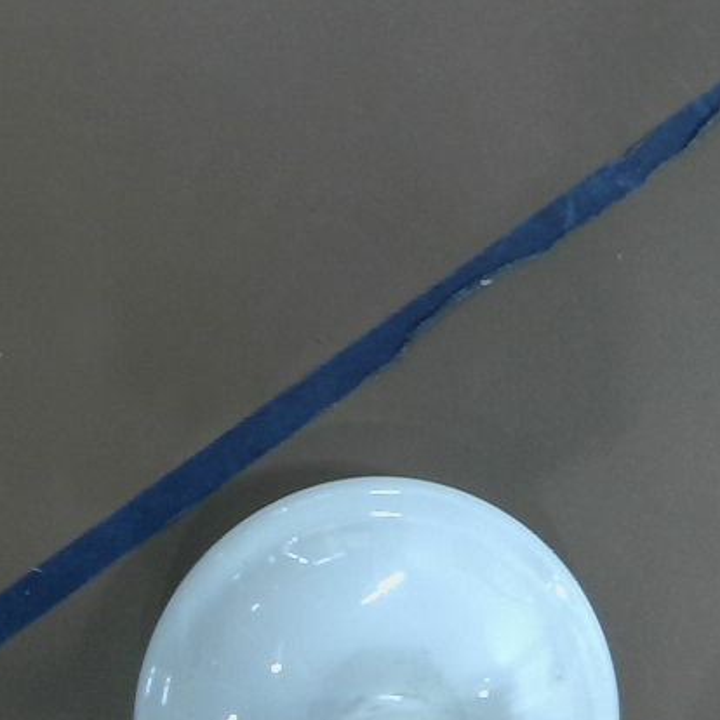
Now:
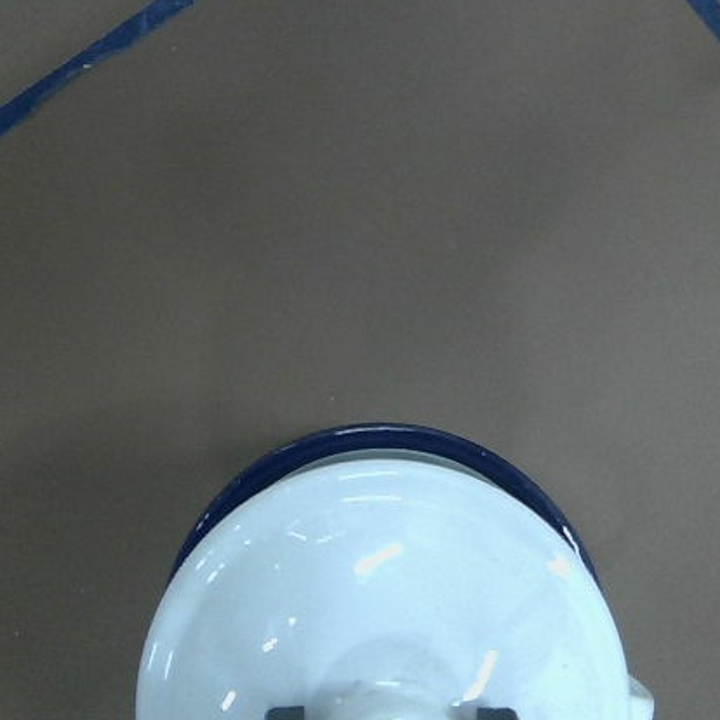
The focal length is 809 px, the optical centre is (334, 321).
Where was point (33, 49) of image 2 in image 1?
[400, 252]
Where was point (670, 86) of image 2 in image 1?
out of view
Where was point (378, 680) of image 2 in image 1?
out of view
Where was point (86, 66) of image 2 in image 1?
[483, 283]
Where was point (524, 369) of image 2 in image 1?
out of view
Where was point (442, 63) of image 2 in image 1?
out of view
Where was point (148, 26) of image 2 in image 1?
[578, 219]
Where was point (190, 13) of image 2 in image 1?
[640, 199]
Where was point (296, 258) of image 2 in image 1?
out of view
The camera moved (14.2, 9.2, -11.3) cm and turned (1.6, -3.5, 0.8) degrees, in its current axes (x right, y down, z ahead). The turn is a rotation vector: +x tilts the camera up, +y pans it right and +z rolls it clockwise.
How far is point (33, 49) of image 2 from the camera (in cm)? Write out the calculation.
Match in image 1: (400, 252)
Lens distortion: small
Corrected for the turn = (400, 252) rotated by (-1.6, 3.5, -0.8) degrees = (449, 273)
Shift in x = 449 - 33 = 416 px
Pixels from centre = 449 - 334 = 115 px
Depth = (focal length · move right - pixels from centre · move ahead) / shift = (809 · 14.2 - 115 · (-11.3)) / 416 = (11487.8 - (-1299.5)) / 416 = 12787.3 / 416 = 30.7 cm
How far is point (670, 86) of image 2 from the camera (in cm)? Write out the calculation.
Match in image 1: out of view, so can't triangulate
Estimated depth ≈ 30.4 cm
